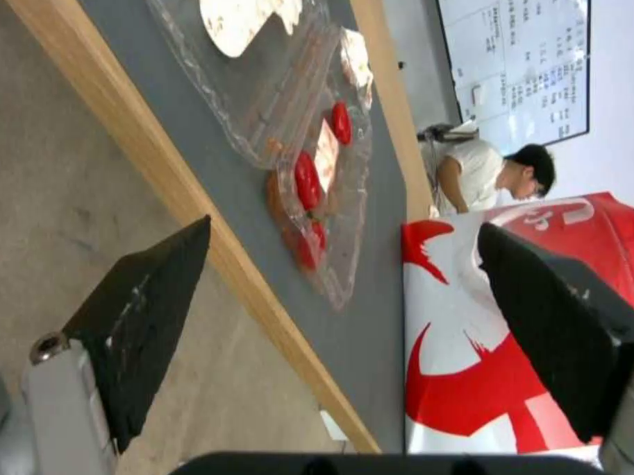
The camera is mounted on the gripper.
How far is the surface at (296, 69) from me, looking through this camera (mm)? about 270 millimeters
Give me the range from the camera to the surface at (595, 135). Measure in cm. about 286.6 centimeters
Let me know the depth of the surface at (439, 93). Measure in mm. about 3329 millimeters
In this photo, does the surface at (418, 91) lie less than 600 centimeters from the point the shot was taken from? yep
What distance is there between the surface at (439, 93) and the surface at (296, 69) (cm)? about 343.6 centimeters
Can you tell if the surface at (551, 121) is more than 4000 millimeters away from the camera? nope
